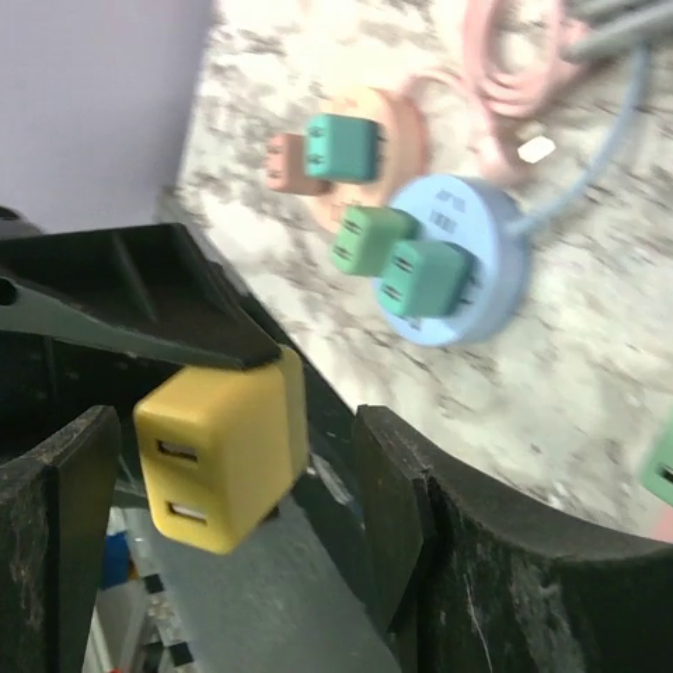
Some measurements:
If the yellow plug at 219,419 were pulled directly toward the green plug at 375,227, would it move to the left or right in the image?
=> Right
As the camera sees it, are both 'the gripper isn't right of the green plug at 375,227' and 'the green plug at 375,227 isn't left of the gripper' true?
=> Yes
A caption banner slides in from one edge of the photo. From which edge, top or bottom, must it come to cover the green plug at 375,227 before the yellow plug at 219,419?
=> Top
